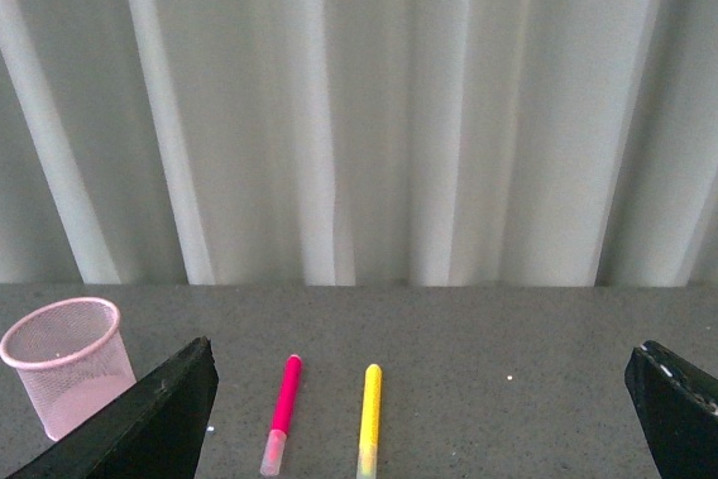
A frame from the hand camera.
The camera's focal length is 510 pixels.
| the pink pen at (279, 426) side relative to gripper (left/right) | left |
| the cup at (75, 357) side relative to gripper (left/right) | left |
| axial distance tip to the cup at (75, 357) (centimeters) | 22 |
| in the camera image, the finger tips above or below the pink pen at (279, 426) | above |
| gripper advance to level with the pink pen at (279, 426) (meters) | 0.23 |
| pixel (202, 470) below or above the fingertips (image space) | below |
